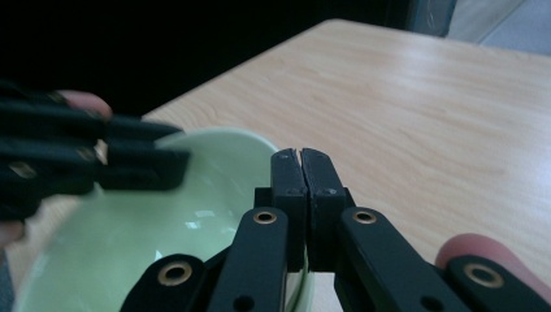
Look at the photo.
the spot at x=100, y=260-the spot at x=63, y=209 closer to camera: spot at x=100, y=260
camera distance the spot at x=276, y=124 minus the spot at x=410, y=228 (inches): 4.7
more remote of the spot at x=177, y=237 and the spot at x=334, y=135: spot at x=334, y=135
